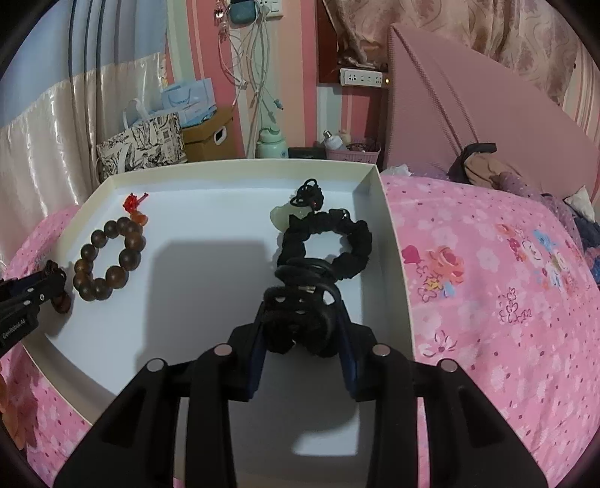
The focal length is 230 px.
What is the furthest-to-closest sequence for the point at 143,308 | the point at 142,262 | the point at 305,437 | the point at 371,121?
the point at 371,121 → the point at 142,262 → the point at 143,308 → the point at 305,437

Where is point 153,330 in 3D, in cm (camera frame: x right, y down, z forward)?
(-10.3, 5.9, 13.1)

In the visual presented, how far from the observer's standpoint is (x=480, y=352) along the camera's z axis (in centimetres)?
10.7

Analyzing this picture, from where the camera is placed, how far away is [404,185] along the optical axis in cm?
22.6

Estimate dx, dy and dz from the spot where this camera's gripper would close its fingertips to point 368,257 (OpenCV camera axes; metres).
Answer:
(0.045, -0.029, 0.025)

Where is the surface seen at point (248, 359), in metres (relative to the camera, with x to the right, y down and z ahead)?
(-0.018, 0.038, 0.071)

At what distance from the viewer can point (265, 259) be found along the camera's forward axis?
0.557ft

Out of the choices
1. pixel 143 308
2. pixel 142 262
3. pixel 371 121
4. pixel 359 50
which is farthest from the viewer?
pixel 371 121

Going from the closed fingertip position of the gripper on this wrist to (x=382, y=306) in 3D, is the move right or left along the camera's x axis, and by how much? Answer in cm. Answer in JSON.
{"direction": "right", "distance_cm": 4.9}

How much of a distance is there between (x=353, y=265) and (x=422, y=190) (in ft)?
0.460

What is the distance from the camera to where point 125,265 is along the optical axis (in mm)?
151

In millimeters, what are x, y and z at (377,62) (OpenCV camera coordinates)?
(268, -638, 586)

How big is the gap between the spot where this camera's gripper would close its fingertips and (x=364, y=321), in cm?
4.0

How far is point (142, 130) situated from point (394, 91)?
70.8cm

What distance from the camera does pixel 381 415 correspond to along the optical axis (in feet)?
0.149

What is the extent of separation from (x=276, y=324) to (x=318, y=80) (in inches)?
32.58

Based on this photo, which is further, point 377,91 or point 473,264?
point 377,91

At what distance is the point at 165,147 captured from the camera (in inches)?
17.56

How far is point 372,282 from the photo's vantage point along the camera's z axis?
15.0cm

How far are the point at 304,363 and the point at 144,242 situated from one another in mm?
172

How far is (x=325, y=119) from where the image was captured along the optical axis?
0.768m

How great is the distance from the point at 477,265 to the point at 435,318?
2.69 inches

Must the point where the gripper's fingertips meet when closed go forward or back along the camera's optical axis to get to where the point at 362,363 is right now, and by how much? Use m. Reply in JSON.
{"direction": "back", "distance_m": 0.061}

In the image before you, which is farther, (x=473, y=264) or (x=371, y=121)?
(x=371, y=121)

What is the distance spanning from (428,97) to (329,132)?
37.7 centimetres

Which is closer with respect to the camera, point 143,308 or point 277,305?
point 277,305

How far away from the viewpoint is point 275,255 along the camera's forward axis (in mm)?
172
